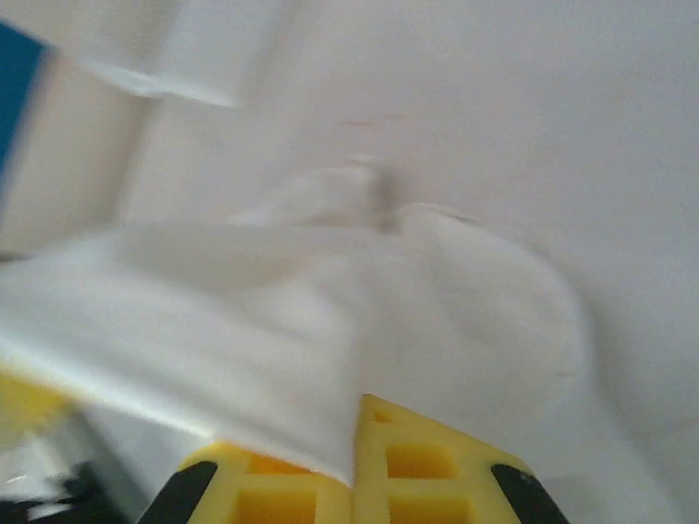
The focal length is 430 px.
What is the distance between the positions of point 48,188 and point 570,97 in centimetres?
67.0

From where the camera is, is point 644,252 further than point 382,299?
No

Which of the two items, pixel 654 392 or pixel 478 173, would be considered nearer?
pixel 654 392

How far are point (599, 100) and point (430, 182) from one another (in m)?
0.11

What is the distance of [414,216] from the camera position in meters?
0.32

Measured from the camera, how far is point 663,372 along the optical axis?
208 millimetres

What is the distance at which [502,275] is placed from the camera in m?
0.27

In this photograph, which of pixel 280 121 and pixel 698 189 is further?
pixel 280 121

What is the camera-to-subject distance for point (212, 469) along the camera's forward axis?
62mm

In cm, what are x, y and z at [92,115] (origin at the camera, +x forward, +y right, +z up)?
(63.5, -38.1, 22.0)

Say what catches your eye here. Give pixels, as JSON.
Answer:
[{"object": "t-shirt", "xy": [274, 329]}]

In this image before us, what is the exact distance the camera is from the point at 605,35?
26.0 centimetres

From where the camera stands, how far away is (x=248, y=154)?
463 mm

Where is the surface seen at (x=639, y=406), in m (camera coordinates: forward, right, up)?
(0.211, 0.145, -0.072)

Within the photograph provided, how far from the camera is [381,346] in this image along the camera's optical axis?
288 millimetres

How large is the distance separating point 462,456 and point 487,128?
271mm

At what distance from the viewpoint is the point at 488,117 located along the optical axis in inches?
11.66

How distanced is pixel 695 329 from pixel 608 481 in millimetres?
86
